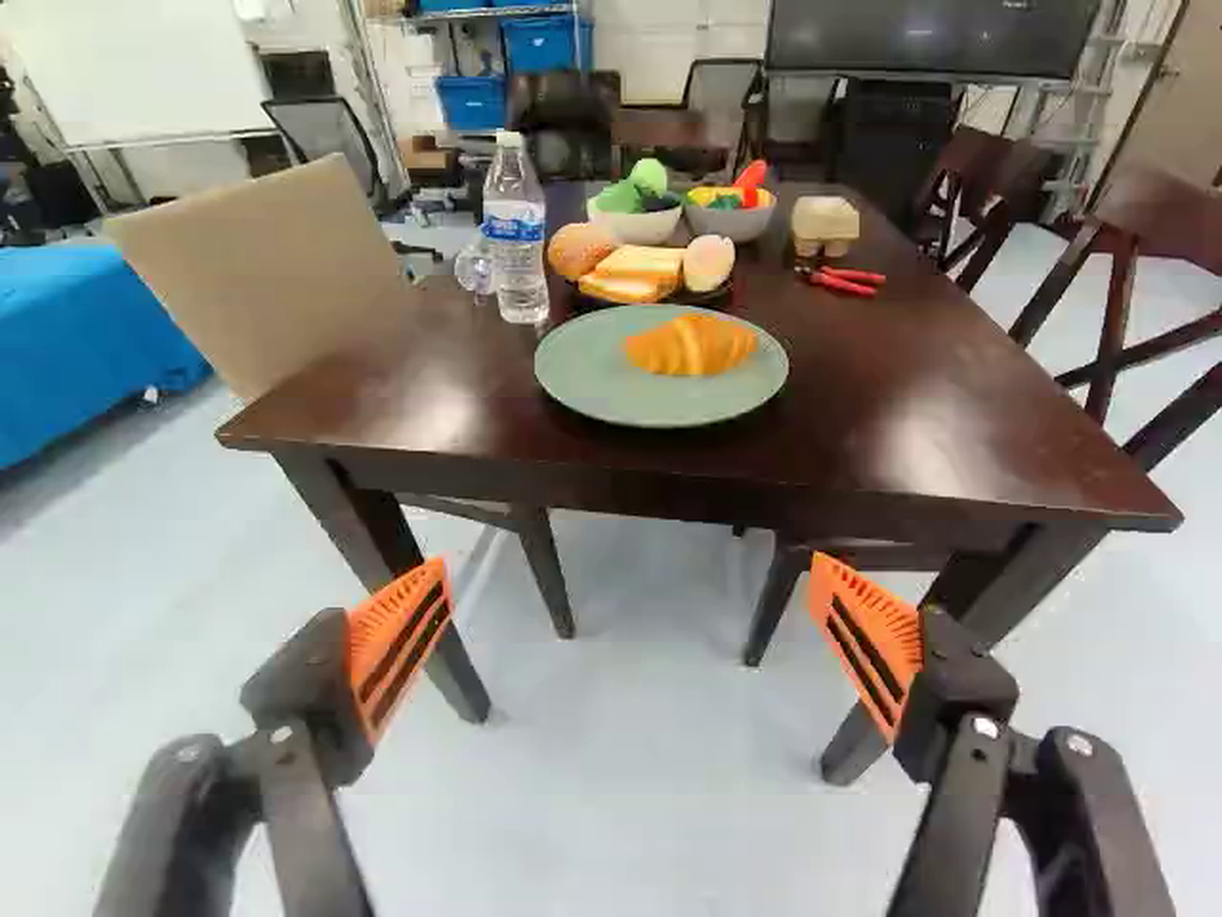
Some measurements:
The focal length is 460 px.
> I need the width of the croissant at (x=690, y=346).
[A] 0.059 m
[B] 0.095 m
A
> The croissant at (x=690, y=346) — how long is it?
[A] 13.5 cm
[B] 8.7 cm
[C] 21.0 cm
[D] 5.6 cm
A
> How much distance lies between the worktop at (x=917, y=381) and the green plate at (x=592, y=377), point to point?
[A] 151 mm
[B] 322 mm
B
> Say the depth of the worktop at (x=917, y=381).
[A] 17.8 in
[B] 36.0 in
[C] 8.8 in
A
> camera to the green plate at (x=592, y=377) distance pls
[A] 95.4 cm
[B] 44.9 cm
B
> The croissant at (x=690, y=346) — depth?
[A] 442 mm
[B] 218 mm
A
